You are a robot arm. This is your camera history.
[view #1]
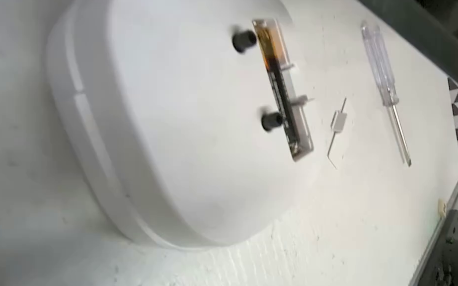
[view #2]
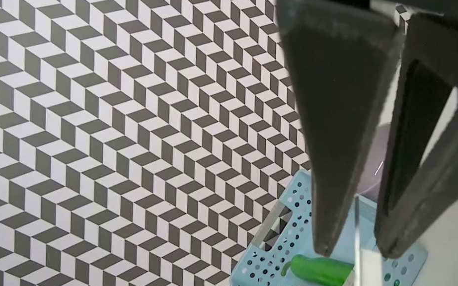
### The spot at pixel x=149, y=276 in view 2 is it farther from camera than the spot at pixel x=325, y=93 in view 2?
yes

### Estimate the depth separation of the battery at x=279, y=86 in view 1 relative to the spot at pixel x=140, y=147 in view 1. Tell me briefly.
Roughly 4.3 cm farther from the camera.

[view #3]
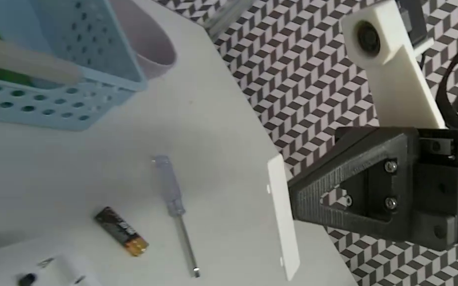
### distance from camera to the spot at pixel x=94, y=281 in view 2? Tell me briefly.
57.0 cm.

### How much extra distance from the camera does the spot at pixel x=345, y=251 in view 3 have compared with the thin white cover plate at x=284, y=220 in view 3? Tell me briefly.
Estimated 57.5 cm.

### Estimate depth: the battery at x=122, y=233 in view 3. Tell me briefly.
Looks like 35.2 cm.

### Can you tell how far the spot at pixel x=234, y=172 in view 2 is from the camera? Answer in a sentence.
The camera is 60.7 cm from the spot at pixel x=234, y=172 in view 2.

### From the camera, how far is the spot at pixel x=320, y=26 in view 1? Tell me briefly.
Somewhere near 24.2 cm.

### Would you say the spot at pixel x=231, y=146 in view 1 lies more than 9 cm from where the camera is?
yes

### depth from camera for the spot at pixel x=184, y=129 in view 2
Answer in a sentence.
I'd say 59.0 cm.

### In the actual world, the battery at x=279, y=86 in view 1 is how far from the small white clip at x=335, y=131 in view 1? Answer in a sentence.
They're about 11.0 cm apart.

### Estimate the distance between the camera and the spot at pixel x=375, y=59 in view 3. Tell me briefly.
19.0 cm.

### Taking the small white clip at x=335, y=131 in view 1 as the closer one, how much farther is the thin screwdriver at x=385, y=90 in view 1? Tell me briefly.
By about 6.6 cm.

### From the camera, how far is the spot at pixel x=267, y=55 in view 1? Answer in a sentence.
I'd estimate 14.8 cm.

